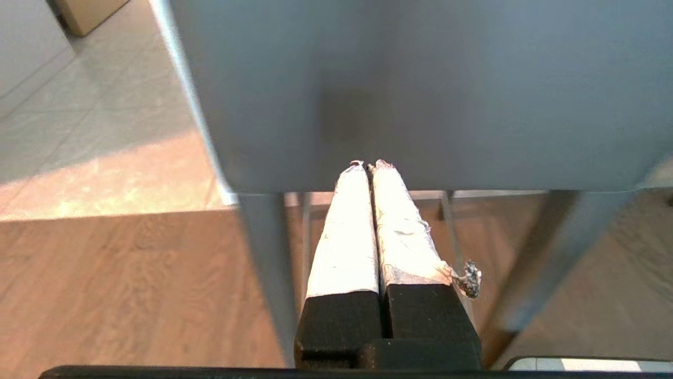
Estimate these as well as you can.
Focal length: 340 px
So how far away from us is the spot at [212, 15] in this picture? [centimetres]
19.8cm
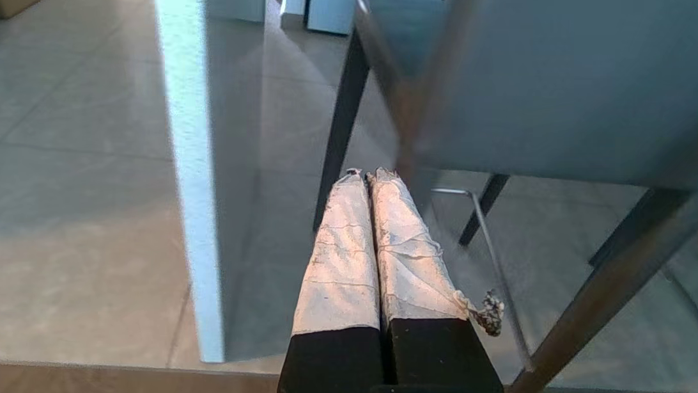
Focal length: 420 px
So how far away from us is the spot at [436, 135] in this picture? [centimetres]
37.7cm
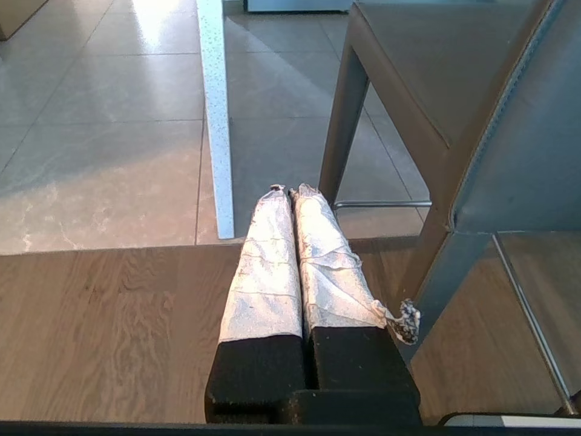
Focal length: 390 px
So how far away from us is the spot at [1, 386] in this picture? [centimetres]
71.4cm
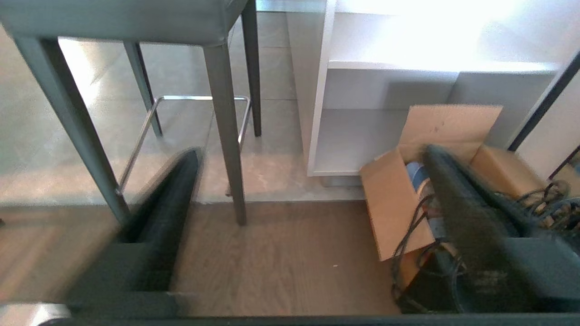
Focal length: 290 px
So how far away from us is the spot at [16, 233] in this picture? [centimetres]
83.1cm
